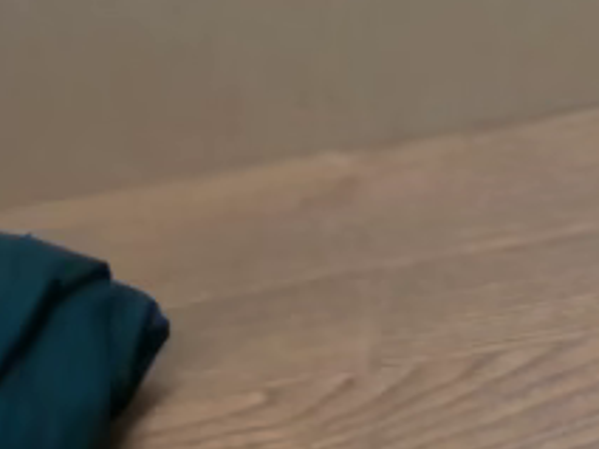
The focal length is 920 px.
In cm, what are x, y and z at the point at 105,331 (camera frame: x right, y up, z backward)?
(-7.4, -4.3, -38.5)

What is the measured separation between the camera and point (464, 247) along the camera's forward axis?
1.550 feet

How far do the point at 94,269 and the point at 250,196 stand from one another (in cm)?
19.5

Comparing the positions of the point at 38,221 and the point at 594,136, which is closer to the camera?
the point at 594,136

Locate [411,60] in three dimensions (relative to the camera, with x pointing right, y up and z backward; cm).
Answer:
(7.3, 10.5, -59.0)

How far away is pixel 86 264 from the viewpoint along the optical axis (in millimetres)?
406

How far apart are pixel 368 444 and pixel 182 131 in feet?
1.058

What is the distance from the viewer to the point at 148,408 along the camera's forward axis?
421mm

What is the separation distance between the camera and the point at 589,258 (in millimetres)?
432

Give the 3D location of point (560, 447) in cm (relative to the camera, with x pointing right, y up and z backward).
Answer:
(9.7, -8.3, -32.8)

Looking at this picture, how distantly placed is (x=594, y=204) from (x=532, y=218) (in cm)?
3.5

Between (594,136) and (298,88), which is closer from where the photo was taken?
(594,136)

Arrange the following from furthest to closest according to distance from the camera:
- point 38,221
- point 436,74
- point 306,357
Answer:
point 38,221 > point 436,74 > point 306,357

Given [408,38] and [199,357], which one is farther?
[408,38]

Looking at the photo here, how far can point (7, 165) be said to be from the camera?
652mm

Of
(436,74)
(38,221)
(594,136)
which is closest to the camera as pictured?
(594,136)

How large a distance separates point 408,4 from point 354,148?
0.337ft

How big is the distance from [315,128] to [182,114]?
0.281ft

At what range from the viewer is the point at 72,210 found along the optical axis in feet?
2.093

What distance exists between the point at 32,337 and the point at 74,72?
0.279 metres

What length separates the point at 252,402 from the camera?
402mm

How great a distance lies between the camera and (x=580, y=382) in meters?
0.357

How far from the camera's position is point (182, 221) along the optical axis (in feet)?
1.917
